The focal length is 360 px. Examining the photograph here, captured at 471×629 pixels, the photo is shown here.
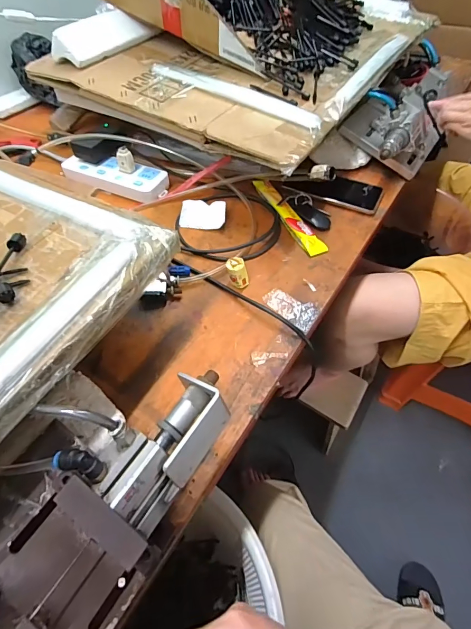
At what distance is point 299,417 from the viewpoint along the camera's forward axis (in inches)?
43.43

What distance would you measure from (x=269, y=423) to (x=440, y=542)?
511 mm

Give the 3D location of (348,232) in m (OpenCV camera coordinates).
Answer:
(0.179, -0.132, 0.575)

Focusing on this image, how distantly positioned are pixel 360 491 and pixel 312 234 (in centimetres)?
83.0

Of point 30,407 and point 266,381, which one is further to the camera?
point 266,381

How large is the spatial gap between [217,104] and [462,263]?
50.6 cm

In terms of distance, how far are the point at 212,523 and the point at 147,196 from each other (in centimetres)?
53.7

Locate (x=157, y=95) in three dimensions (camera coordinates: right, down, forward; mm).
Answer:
(-133, -372, 572)

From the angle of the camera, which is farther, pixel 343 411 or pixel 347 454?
pixel 347 454

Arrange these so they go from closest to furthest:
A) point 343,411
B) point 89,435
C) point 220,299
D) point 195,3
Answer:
point 89,435, point 220,299, point 195,3, point 343,411

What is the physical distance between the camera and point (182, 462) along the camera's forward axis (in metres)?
0.313

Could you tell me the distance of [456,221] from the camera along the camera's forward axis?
908mm

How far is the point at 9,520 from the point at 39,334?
15.3 centimetres

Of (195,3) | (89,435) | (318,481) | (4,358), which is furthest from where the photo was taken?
(318,481)

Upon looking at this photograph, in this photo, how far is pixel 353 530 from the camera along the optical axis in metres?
1.039

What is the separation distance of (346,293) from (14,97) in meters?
0.920

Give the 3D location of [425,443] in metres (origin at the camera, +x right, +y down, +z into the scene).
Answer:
(0.538, 0.357, 1.107)

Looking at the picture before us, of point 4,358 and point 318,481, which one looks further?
point 318,481

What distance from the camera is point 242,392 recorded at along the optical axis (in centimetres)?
42.4

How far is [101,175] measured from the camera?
24.87 inches

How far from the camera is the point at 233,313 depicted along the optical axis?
48.5 centimetres

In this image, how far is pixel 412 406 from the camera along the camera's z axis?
1.123 metres

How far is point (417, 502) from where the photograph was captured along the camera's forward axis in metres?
1.067
